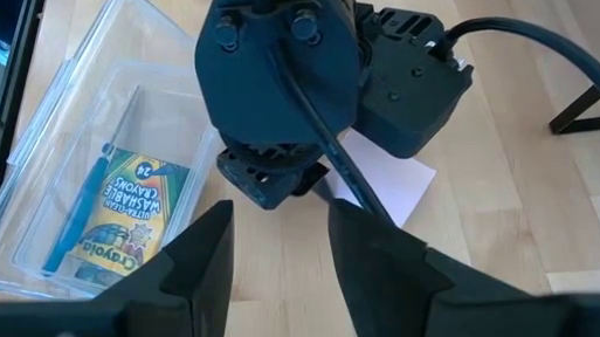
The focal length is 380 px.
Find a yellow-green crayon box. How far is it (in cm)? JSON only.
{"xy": [119, 240], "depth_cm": 30.6}
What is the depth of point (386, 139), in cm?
19.8
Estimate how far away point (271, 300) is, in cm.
30.1
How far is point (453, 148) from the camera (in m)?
0.322
